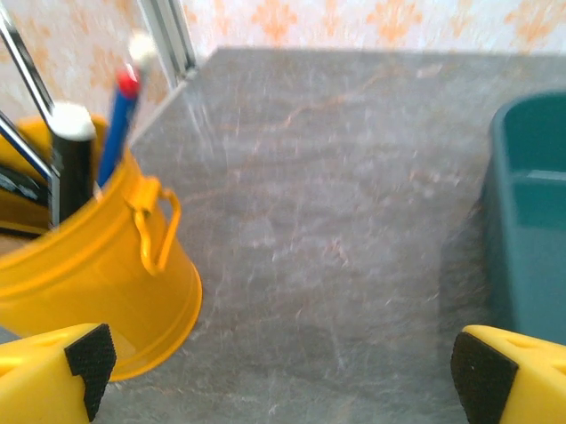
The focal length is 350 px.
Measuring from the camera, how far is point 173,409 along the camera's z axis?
183mm

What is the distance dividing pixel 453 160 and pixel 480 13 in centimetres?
20.0

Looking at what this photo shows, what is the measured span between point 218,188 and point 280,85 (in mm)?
166

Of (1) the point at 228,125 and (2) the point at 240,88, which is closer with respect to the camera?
(1) the point at 228,125

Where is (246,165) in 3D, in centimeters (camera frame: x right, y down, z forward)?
(-3.2, -4.1, 30.7)

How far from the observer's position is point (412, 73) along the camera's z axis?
1.243 feet

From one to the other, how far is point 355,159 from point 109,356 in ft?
0.807

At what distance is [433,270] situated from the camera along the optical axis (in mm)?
220

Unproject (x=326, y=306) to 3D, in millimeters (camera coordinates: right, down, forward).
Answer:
(26, 57, 212)

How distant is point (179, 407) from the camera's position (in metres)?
0.183

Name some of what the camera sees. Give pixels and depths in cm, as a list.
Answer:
- yellow bucket-shaped pen cup (97, 283): 14.0 cm

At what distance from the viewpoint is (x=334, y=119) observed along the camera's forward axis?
33.9 cm

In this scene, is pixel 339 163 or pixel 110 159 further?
pixel 339 163

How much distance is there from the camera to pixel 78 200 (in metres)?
0.151

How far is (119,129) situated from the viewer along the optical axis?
4.90 inches

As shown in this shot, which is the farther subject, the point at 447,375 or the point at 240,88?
the point at 240,88

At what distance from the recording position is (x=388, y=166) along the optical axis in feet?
0.942

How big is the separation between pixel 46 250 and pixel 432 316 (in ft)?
0.633
